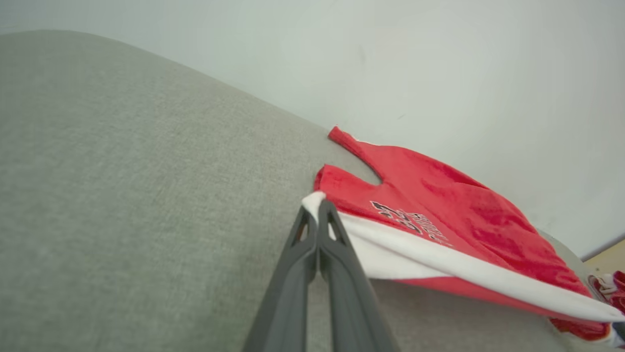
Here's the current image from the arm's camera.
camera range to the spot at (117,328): 0.094 metres
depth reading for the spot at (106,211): 0.122 metres
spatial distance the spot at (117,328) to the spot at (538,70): 0.805 metres
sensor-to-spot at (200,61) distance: 0.521 metres
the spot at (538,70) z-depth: 0.545 metres
